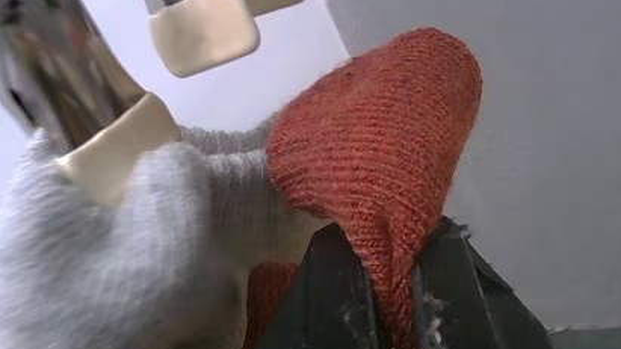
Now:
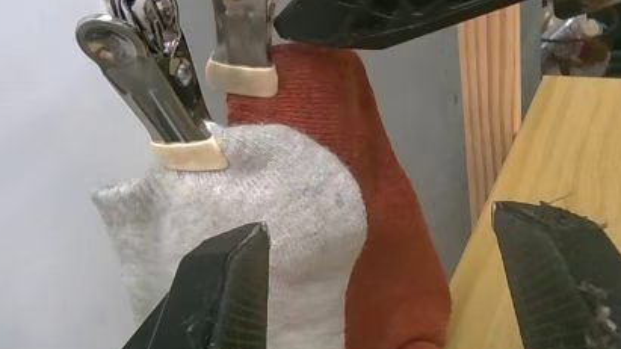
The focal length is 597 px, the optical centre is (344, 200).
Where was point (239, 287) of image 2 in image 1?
on the gripper
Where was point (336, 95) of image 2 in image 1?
moved
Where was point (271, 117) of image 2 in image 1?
moved
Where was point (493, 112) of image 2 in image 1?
out of view
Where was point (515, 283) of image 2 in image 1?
on the gripper
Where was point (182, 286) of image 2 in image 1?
on the gripper
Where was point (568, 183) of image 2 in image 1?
out of view
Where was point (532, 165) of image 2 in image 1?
out of view
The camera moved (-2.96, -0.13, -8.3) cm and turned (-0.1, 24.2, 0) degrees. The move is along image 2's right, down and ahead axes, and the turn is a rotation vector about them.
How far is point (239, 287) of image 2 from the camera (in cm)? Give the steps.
In image 1: it moves with the camera, so can't triangulate
Depth ≈ 8.1 cm
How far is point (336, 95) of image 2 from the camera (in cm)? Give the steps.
In image 1: it moved, so can't triangulate
Depth ≈ 18.1 cm
